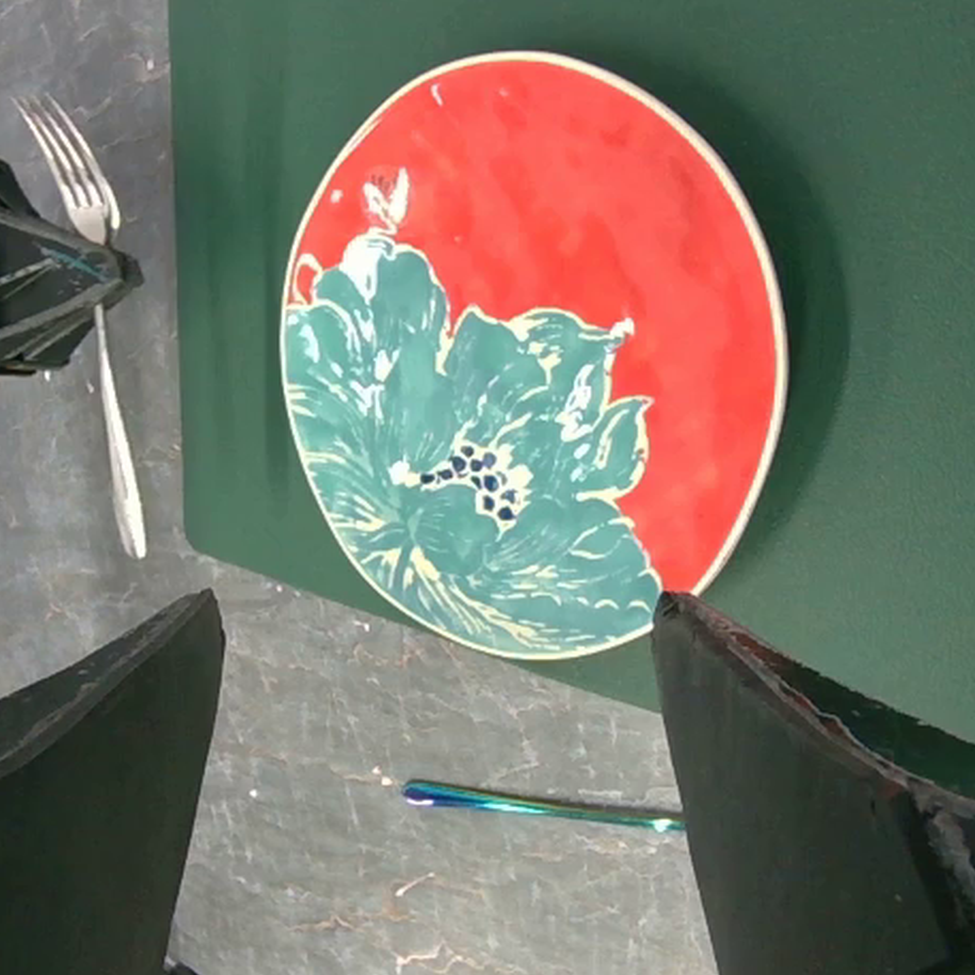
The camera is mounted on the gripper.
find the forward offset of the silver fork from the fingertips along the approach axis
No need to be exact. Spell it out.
Eleven inches

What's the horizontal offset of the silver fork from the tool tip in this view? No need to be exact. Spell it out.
Left by six inches

